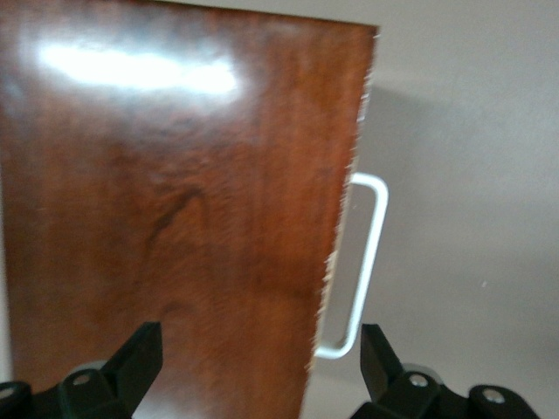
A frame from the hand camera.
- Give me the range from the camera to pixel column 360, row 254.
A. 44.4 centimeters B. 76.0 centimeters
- A
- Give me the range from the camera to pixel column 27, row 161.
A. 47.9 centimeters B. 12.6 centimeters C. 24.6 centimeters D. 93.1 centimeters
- C
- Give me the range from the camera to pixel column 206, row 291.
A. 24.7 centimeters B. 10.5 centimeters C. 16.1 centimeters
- A
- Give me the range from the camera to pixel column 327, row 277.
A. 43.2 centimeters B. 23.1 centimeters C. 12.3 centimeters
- B
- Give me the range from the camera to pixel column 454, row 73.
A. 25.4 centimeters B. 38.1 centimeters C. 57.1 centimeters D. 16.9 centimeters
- B
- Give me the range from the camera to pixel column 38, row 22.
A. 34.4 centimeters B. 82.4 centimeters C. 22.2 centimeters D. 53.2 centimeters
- C
